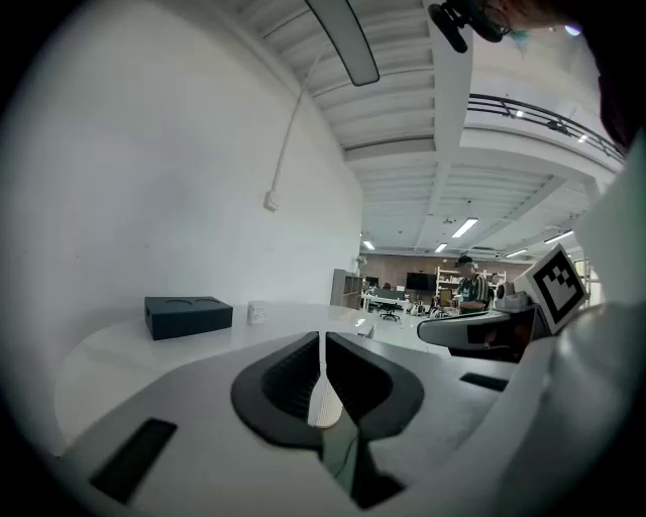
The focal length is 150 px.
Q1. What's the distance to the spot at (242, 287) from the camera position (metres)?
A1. 0.710m

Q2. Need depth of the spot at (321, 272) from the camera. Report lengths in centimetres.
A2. 140.3cm

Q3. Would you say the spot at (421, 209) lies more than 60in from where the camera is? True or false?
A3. true

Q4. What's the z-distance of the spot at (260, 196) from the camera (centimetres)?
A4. 76.3cm

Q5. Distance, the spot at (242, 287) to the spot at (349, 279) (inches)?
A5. 49.0in

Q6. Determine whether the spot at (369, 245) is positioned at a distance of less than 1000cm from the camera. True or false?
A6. true

